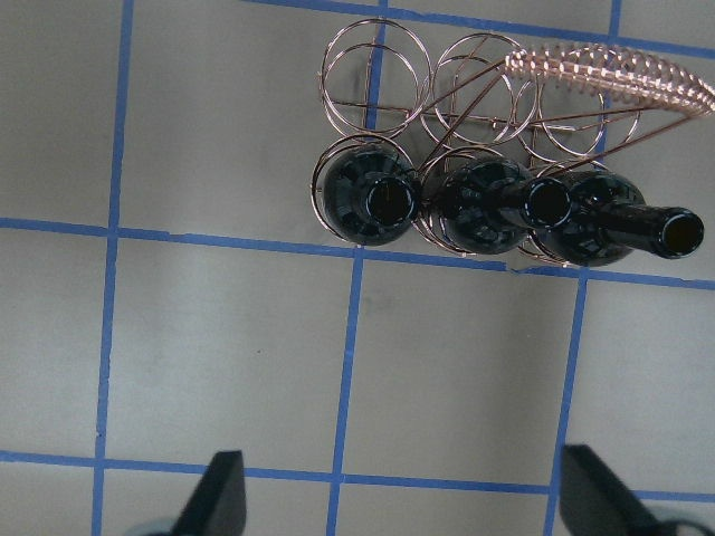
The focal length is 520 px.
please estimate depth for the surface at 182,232 20.2 in.
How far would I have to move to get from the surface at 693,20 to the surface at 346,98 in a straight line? 14.3 in.
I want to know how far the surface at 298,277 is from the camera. 20.6 in.
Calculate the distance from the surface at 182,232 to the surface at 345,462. 11.5 in.
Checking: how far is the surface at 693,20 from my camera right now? 20.5 in.
